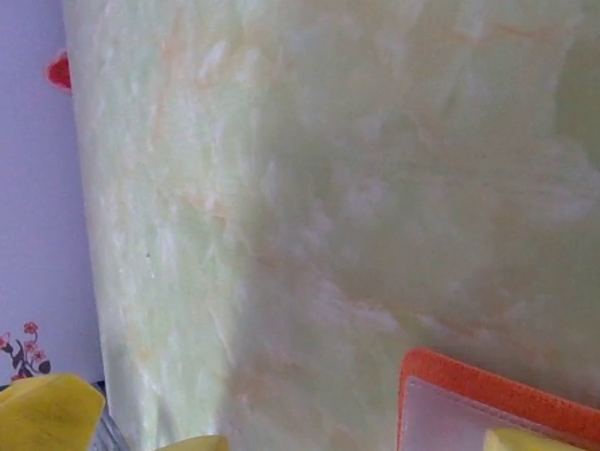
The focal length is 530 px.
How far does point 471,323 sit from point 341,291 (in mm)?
47

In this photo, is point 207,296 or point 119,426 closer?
point 207,296

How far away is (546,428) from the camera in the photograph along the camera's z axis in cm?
9.0

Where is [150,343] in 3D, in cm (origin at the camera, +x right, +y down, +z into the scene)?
(-9.4, 7.5, 33.5)

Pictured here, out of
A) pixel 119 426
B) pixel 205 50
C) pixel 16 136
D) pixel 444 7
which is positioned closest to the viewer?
pixel 444 7

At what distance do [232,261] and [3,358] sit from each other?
17.02 inches

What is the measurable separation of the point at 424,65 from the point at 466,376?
67 mm

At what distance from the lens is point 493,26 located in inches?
3.80

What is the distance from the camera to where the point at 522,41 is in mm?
91

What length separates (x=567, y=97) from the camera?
0.085 metres

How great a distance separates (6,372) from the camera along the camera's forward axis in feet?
1.760

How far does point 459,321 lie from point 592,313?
0.101 feet

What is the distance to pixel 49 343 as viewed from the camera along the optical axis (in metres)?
0.551

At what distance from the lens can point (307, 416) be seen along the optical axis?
172 mm

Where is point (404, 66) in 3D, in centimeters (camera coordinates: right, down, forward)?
(2.4, -3.6, 11.8)

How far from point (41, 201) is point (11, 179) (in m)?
0.031

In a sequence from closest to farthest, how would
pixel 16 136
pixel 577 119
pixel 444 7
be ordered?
pixel 577 119, pixel 444 7, pixel 16 136

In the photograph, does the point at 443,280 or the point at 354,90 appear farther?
the point at 354,90

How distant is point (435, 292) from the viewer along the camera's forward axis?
0.116 meters

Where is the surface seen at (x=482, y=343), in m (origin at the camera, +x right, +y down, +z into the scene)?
(0.038, 0.025, 0.105)

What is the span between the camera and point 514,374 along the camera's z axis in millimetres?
99

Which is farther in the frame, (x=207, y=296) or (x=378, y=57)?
(x=207, y=296)

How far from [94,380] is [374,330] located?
0.522m
